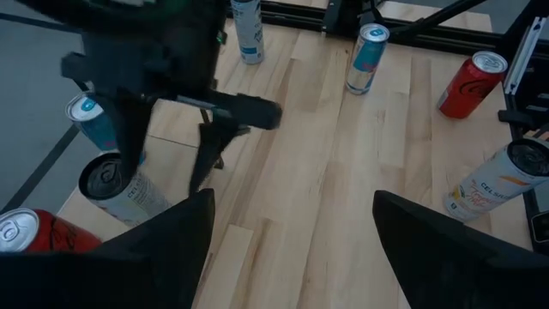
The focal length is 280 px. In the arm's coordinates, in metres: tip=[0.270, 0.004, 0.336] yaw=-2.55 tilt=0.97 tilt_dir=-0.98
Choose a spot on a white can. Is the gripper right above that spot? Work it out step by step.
White can: pixel (513, 172)
Where the gripper would land: below the picture
Gap right in the picture: about 0.275 m
Gap up in the picture: about 0.132 m
Picture right, in the arm's axes = (cos(yaw), sin(yaw)) = (cos(-2.55), sin(-2.55)) = (-0.830, -0.558)
Picture up, in the arm's axes = (-sin(yaw), cos(yaw)) = (0.558, -0.830)
Move = gap right * picture right + gap up * picture up = 0.275 * (-0.830, -0.558) + 0.132 * (0.558, -0.830) = (-0.155, -0.263) m
Goal = tip + move = (0.270, 0.004) + (-0.155, -0.263) = (0.115, -0.259) m
Distance to move = sqrt((-0.155)^2 + (-0.263)^2) = 0.305 m
Lined up (within 0.02 m)? 0.305 >= 0.02, so no
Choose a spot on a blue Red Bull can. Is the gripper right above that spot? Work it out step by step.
Blue Red Bull can: pixel (87, 115)
Where the gripper would land: below the picture
Gap right in the picture: about -0.253 m
Gap up in the picture: about 0.199 m
Picture right, in the arm's axes = (cos(yaw), sin(yaw)) = (cos(-2.55), sin(-2.55)) = (-0.830, -0.558)
Picture up, in the arm's axes = (-sin(yaw), cos(yaw)) = (0.558, -0.830)
Move = gap right * picture right + gap up * picture up = -0.253 * (-0.830, -0.558) + 0.199 * (0.558, -0.830) = (0.321, -0.024) m
Goal = tip + move = (0.270, 0.004) + (0.321, -0.024) = (0.591, -0.020) m
Distance to move = sqrt(0.321^2 + (-0.024)^2) = 0.322 m
Lined up (within 0.02 m)? 0.322 >= 0.02, so no
